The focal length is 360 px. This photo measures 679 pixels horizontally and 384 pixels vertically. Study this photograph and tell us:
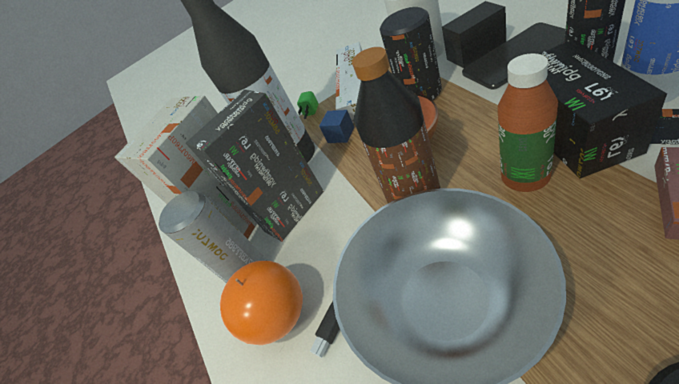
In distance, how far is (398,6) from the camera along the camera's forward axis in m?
0.548

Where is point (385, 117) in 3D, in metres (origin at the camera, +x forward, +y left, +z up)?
(0.319, -0.041, 0.066)

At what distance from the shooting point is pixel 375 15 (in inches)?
31.74

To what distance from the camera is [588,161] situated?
1.165ft

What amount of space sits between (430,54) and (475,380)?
0.396m

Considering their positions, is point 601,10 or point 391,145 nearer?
point 391,145

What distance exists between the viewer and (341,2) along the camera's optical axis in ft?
3.056

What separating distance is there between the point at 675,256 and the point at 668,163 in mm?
84

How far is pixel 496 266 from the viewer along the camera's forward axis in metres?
0.335

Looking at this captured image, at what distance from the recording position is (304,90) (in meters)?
0.701

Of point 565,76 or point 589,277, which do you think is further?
point 565,76

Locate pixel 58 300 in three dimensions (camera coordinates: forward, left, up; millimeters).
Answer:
(1644, 1282, -495)

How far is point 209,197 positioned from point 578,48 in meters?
0.445

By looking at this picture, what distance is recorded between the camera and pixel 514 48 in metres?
0.539

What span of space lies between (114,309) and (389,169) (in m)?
1.563

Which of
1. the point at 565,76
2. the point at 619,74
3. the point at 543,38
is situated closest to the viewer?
the point at 619,74

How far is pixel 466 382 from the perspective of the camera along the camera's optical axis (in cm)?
26.6

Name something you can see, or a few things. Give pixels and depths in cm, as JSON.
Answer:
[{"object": "box", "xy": [258, 162], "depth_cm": 40.0}, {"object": "plug", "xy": [326, 332], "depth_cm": 34.8}, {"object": "bottle", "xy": [527, 125], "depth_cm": 32.0}]
